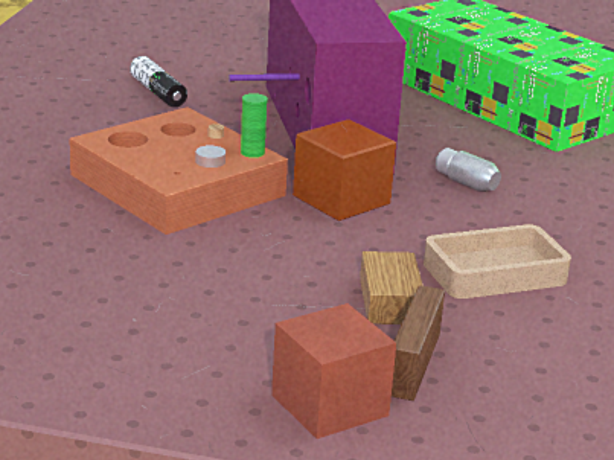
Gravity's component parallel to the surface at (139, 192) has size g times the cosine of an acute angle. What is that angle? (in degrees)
0 deg
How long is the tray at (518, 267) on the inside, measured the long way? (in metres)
0.067m
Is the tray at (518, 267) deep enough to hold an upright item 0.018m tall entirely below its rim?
Nope
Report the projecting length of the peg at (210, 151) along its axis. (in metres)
0.007m
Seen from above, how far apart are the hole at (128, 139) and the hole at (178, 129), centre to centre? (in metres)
0.037m
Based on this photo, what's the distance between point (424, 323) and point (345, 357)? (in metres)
0.072m
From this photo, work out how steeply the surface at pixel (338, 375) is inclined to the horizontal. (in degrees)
90 deg
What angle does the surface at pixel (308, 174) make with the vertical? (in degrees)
0 deg
